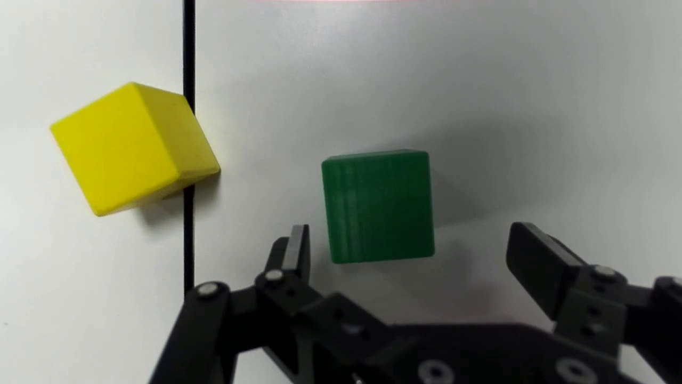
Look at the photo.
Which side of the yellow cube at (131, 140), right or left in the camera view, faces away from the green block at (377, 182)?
left
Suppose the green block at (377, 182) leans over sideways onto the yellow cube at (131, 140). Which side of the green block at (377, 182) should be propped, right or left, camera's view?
left
